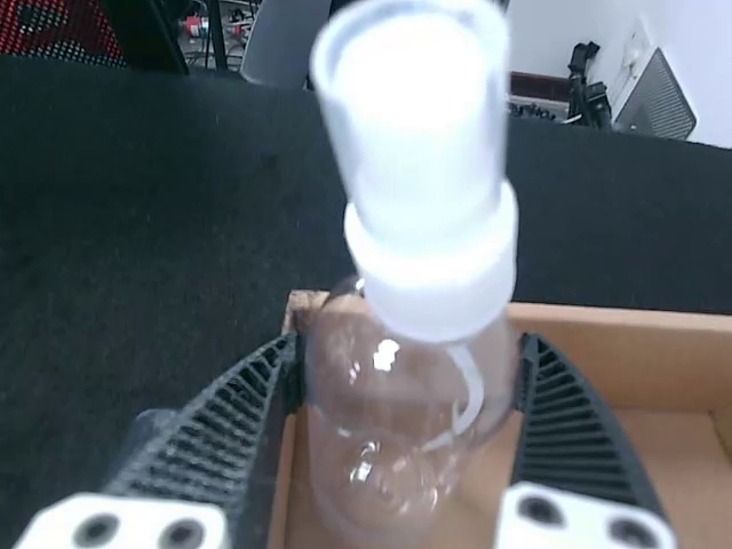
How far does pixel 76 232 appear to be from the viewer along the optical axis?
216 mm

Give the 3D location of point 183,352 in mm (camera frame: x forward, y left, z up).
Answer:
(185, 63, -30)

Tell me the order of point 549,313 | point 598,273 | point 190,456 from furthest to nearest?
point 598,273 > point 549,313 > point 190,456

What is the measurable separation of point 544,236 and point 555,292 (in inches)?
1.09

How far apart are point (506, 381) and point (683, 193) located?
18.0 cm

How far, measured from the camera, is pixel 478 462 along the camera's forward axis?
0.569 ft

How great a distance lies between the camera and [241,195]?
230 millimetres

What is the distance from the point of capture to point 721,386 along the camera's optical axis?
172mm

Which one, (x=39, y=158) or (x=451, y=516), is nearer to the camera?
(x=451, y=516)

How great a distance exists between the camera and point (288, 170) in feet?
0.790

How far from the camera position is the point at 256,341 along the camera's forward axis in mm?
189

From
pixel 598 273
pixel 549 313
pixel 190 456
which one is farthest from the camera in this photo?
pixel 598 273

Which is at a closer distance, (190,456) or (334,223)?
(190,456)

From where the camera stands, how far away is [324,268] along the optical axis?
0.209m

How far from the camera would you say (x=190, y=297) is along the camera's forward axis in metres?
0.198

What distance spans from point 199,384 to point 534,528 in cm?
13.4

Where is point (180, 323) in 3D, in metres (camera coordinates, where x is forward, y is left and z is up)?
(0.192, 0.066, -0.020)

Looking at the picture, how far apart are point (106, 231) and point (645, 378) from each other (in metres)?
0.211

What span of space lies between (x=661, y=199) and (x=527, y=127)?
2.87 inches

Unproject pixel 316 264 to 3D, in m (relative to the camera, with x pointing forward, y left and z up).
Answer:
(0.209, 0.018, 0.002)

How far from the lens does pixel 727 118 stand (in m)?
0.768

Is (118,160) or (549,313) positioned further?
(118,160)
